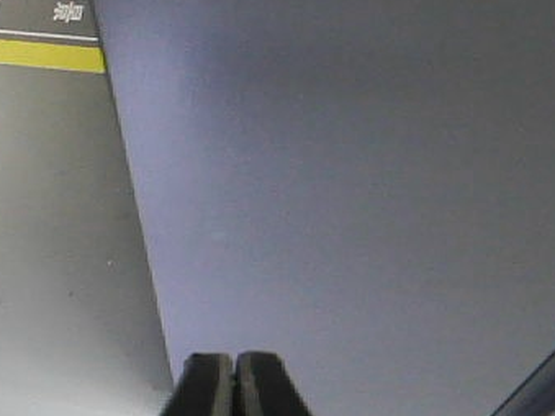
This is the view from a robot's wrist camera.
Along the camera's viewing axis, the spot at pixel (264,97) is 0.48 meters out.
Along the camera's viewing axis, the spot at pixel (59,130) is 1.36 meters out.
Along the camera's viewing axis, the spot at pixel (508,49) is 0.43 meters out.
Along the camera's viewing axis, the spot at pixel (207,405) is 0.10 meters out.
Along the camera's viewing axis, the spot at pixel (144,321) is 1.19 meters out.
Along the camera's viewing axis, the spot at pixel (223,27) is 0.44 meters out.
